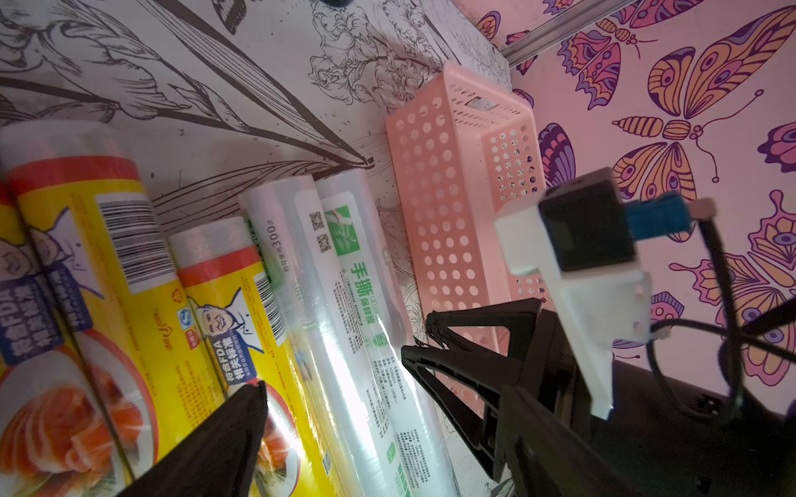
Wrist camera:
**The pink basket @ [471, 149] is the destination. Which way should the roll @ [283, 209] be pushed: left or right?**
Right.

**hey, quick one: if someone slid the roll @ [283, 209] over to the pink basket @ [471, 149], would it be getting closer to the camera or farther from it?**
Farther.

